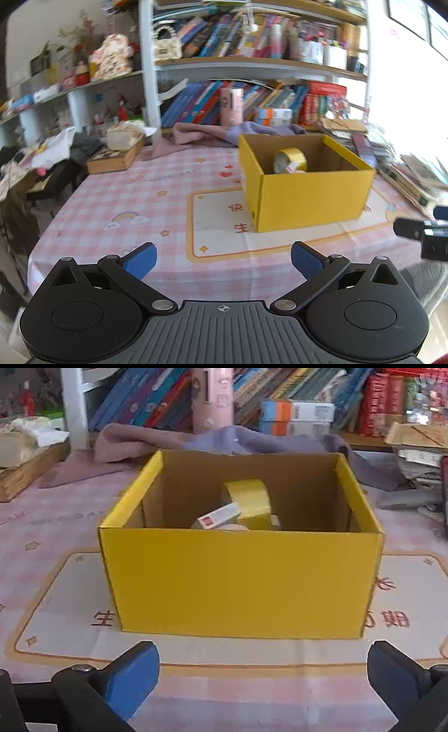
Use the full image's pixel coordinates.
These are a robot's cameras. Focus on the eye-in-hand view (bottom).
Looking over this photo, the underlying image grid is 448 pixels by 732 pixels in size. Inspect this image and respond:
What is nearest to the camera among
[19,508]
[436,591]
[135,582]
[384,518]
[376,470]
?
[135,582]

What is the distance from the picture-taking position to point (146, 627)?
387 millimetres

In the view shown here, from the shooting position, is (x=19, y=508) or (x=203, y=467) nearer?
(x=203, y=467)

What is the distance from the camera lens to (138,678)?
11.2 centimetres

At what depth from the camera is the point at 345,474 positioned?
0.45 m

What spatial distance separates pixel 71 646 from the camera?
14.86 inches

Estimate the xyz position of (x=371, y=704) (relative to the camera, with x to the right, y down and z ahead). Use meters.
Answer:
(0.124, 0.133, 0.310)

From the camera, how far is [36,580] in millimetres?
474

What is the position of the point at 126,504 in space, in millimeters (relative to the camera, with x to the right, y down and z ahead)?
(-97, -44, 391)

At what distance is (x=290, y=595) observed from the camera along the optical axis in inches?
13.67

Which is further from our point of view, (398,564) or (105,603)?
(398,564)

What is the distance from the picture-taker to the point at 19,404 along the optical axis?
1.00m

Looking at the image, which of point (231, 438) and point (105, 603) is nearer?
point (105, 603)

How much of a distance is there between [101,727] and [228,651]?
30.9cm

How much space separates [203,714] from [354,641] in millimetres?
161

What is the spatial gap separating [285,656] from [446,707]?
303mm

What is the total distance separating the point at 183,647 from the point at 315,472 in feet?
0.92

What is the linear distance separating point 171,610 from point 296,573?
0.12m

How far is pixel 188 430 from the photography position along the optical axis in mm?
894

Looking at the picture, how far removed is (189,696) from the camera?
326 mm

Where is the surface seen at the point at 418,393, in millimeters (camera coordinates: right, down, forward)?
(407, -338, 740)

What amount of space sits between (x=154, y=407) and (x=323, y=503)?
1.735 feet

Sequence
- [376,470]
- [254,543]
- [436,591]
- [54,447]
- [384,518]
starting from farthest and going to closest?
1. [54,447]
2. [376,470]
3. [384,518]
4. [436,591]
5. [254,543]
